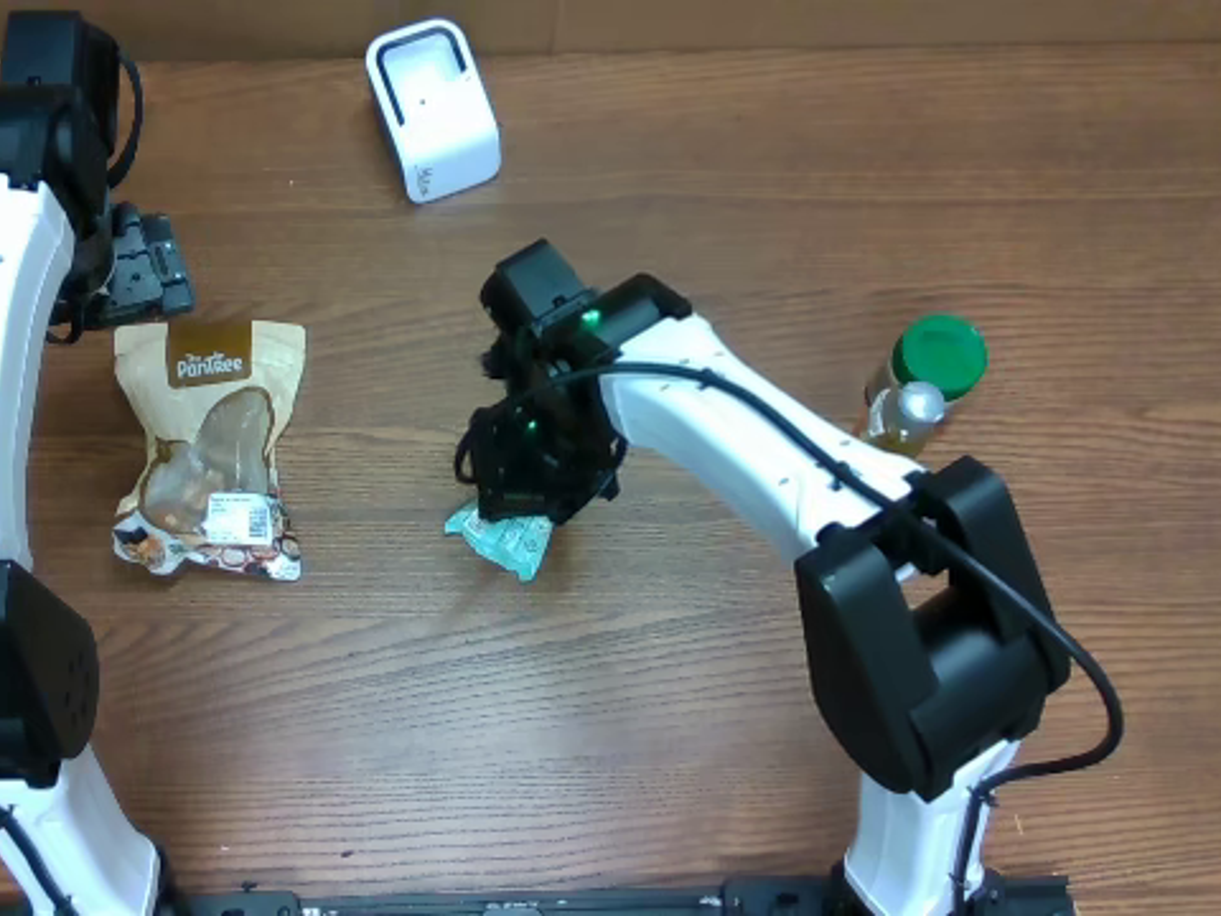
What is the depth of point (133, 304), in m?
0.704
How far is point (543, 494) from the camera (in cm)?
78.4
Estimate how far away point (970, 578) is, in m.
0.524
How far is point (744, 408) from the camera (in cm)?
55.6
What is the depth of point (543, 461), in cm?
76.3
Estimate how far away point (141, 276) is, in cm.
70.9
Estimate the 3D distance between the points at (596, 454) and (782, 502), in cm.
24.4
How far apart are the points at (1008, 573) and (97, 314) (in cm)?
51.2
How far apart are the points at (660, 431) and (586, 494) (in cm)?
19.7
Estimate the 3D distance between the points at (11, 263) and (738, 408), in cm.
33.7
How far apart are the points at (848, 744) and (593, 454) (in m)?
0.272
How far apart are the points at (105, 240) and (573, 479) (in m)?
0.335
